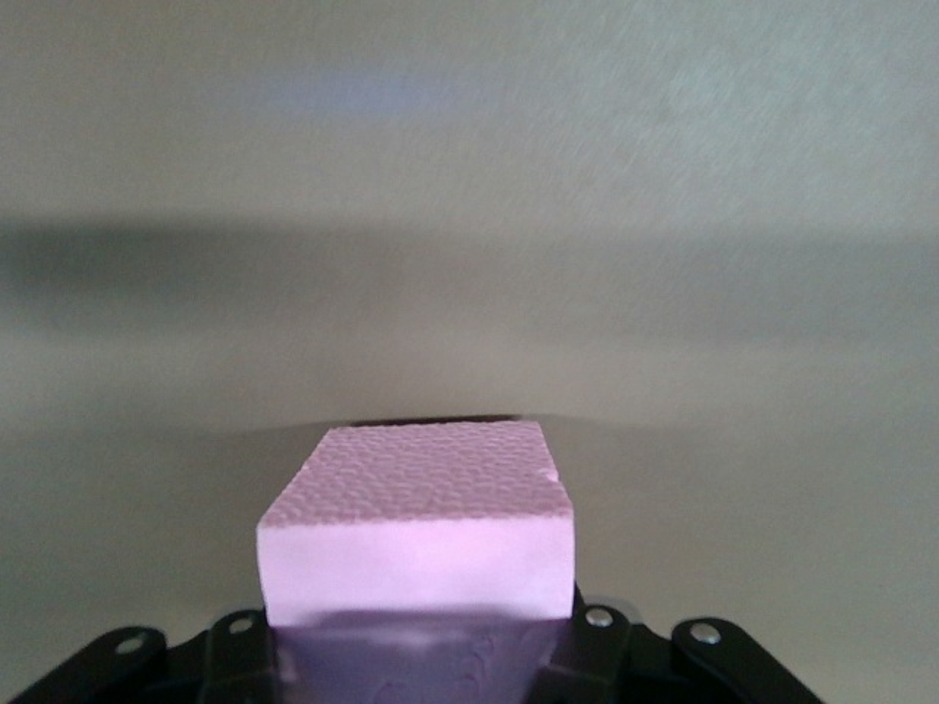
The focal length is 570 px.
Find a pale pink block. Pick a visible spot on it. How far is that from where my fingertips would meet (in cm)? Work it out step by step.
Where the fingertips would meet: at (435, 560), depth ≈ 16.4 cm
Pale pink block: at (442, 517), depth ≈ 9.8 cm
Forward = object depth − fingertip depth = 9.8 − 16.4 = -6.6 cm
Right of the fingertips ≈ 0.5 cm
Down from the fingertips ≈ -3.2 cm
Total distance = √(forward² + right² + down²) = √((-6.6)² + 0.5² + (-3.2)²) = 7.4 cm
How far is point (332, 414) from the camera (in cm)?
16.8
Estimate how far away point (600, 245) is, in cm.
15.4
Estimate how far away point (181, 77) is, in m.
0.136
